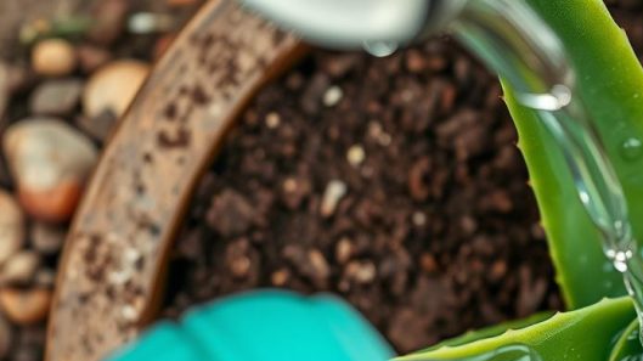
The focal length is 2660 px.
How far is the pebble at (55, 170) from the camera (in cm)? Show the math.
Edges: (49, 118), (49, 222)
Real size ~ 2.4 cm
Apparent size = 222 - 118 = 104 px
Depth = focal length * real size / apparent size = 2660 * 2.4 / 104 = 61.4 cm
